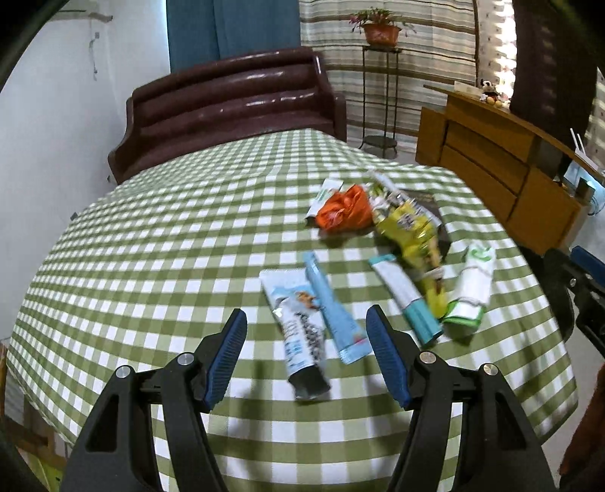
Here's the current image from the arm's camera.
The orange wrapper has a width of 1.4 inches.
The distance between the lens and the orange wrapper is 8.0 inches.
